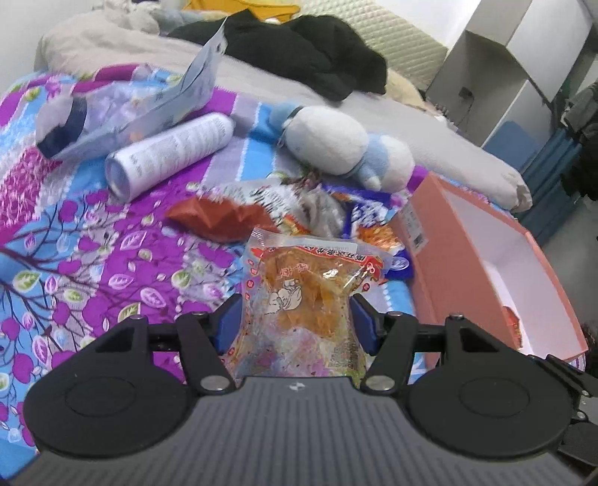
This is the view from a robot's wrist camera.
Give me the depth of the spot at <86, 306>. Reply in plain English. It's 17.7 cm away.
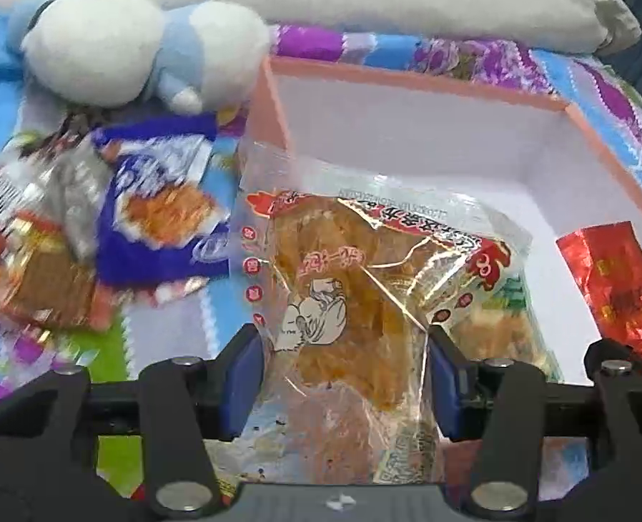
Give me the depth of the spot at <391, 104>. Reply in plain English. It's 45.8 cm away.
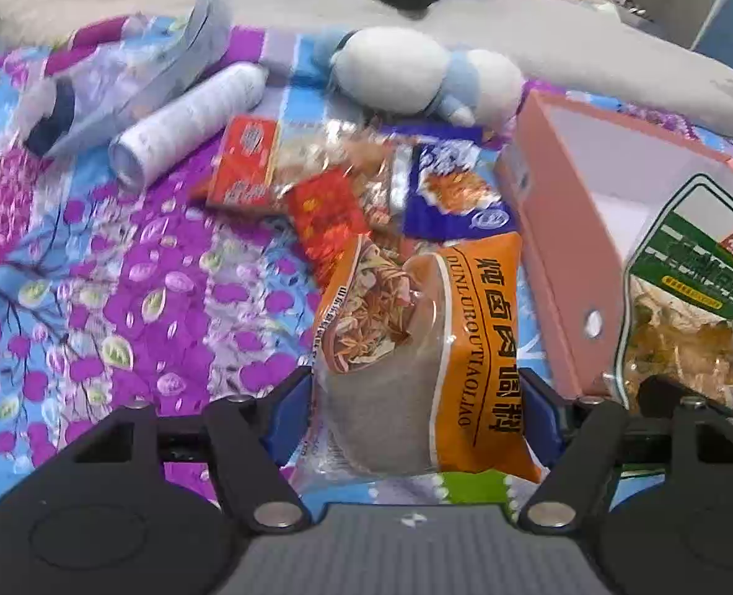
Give me the depth of the spot at <430, 60>. Reply in plain English. It's 47.9 cm away.
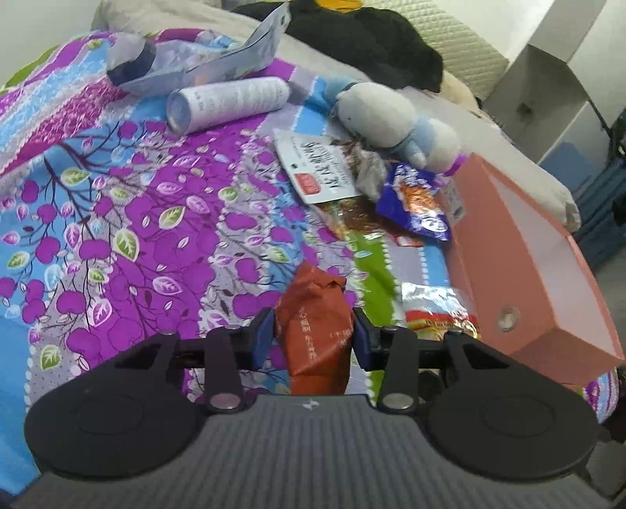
Give me the depth of the spot at <421, 28>. Reply in plain English. It's 138.4 cm away.
